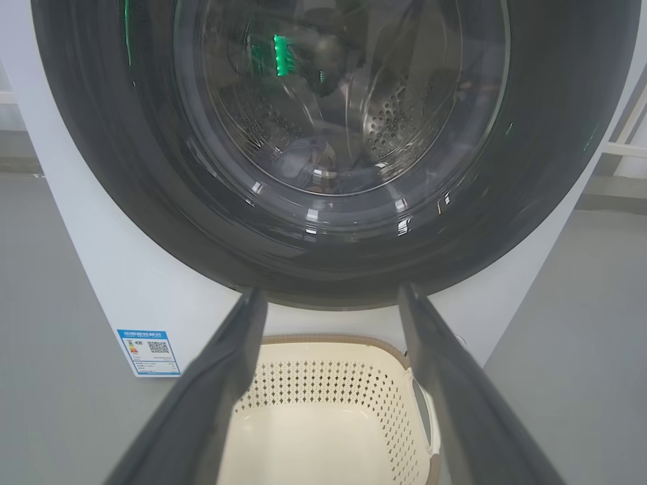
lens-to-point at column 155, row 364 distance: 518 millimeters.
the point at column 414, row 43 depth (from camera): 290 millimeters.
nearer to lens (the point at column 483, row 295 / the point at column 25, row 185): The point at column 483, row 295.
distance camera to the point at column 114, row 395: 529 millimeters.
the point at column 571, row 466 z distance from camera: 450 millimeters.
